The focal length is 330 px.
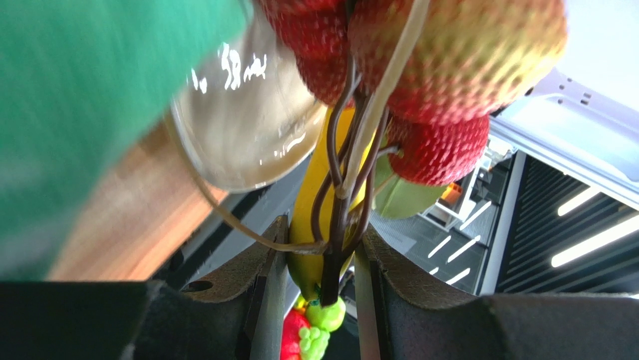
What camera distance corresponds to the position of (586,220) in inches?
118.36

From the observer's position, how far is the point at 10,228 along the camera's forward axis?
0.237 ft

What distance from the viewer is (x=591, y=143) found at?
388 mm

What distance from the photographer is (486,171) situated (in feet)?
15.432

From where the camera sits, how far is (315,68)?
0.302ft

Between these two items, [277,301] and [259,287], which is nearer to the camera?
[259,287]

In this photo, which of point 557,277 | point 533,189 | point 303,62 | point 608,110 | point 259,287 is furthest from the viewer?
point 533,189

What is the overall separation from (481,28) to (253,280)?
2.94 inches

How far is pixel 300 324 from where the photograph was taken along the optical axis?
0.570 metres

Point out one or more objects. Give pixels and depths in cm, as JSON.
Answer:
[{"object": "banana", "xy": [307, 225], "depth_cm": 12.0}]

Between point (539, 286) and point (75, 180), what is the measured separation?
13.097 feet

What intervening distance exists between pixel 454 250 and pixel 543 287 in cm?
123.6

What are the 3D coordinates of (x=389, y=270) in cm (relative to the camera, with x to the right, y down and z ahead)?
(1.7, 2.3, 8.6)

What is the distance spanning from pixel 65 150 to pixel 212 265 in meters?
0.144

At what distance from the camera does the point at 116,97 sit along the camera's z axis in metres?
0.077

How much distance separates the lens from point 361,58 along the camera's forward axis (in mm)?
81

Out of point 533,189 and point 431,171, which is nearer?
point 431,171

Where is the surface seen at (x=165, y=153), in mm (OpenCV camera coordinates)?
(-53, -10, 107)
